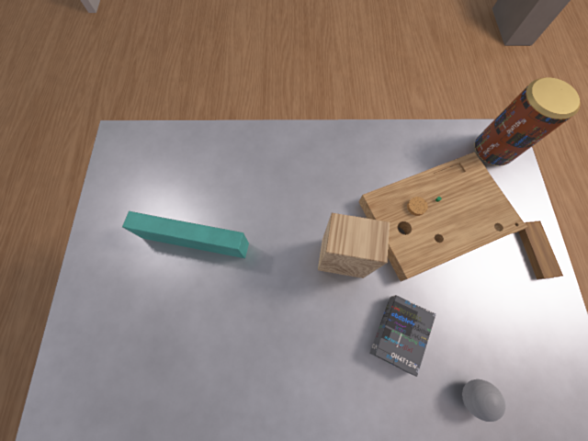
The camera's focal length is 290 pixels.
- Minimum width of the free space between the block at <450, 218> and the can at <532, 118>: 2.2cm
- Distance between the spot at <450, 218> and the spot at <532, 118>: 15.9cm
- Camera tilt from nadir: 20 degrees
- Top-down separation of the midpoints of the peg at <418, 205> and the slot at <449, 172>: 8.2cm
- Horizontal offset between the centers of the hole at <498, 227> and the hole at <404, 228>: 13.3cm
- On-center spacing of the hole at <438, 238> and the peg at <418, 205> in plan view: 5.3cm
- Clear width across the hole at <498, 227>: 1.3cm
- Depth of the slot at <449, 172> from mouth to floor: 0.4cm
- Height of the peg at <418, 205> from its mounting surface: 0.8cm
